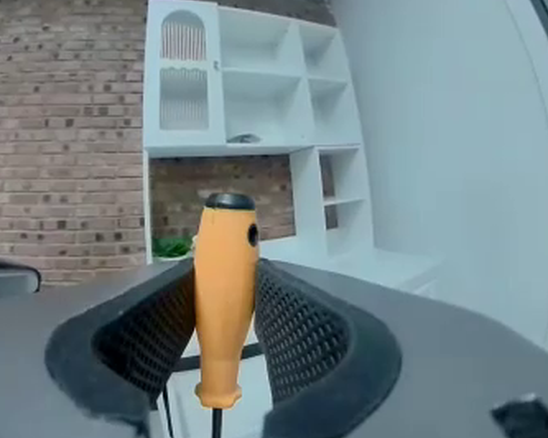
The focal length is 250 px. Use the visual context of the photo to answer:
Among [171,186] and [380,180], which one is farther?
[380,180]

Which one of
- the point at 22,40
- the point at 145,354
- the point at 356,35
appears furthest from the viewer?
the point at 356,35

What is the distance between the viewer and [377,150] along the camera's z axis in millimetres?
1393

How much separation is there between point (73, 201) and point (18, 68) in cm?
74.1

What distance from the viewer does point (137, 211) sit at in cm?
102.3

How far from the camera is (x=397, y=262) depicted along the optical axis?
100.8 centimetres

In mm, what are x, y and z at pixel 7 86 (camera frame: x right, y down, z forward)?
(-1251, -530, 643)

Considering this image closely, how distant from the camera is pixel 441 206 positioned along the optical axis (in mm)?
1135

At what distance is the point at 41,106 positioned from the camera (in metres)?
0.749

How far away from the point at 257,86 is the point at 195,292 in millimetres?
1122

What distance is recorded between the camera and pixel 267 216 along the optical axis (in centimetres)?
130.9

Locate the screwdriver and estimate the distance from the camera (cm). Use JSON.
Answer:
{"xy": [222, 279], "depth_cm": 10.8}

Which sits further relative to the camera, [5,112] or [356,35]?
[356,35]

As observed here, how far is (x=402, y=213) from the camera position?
133.5cm

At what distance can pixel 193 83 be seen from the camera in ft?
2.629

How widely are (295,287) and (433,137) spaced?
4.321 feet

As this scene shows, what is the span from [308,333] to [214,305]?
42 millimetres

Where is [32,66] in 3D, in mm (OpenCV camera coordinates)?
(-1149, -648, 681)
